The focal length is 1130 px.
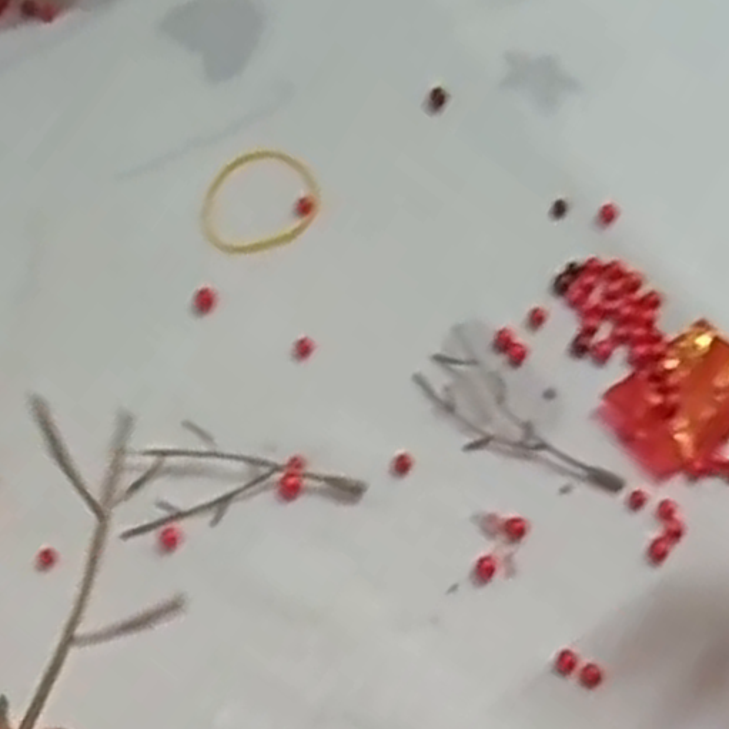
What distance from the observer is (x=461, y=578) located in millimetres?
386

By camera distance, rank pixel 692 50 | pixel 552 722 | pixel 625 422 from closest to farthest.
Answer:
1. pixel 552 722
2. pixel 625 422
3. pixel 692 50

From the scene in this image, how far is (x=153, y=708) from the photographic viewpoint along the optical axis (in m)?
0.36

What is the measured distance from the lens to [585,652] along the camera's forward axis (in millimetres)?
375

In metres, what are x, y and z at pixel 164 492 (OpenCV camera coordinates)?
(-0.068, 0.044, 0.395)

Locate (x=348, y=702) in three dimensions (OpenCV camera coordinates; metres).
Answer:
(-0.005, 0.106, 0.365)

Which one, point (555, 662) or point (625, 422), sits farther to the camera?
point (625, 422)

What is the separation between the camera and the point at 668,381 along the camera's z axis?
423 millimetres

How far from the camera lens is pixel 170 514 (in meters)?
0.39

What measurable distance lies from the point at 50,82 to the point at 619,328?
0.880 ft

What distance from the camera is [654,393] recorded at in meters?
0.42

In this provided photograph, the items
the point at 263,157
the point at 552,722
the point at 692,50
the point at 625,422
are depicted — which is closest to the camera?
the point at 552,722

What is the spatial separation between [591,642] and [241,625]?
0.11 metres

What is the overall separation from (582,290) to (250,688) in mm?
191

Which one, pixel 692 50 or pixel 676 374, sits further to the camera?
pixel 692 50

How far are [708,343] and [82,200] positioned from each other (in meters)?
0.26

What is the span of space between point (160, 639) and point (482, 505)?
0.12m

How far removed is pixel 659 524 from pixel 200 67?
27.0cm

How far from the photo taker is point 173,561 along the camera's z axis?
38.3cm

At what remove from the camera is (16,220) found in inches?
18.30

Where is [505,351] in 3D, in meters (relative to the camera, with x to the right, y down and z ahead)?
(0.053, -0.005, 0.425)

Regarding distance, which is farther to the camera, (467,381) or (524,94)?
(524,94)

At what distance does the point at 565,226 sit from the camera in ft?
1.49
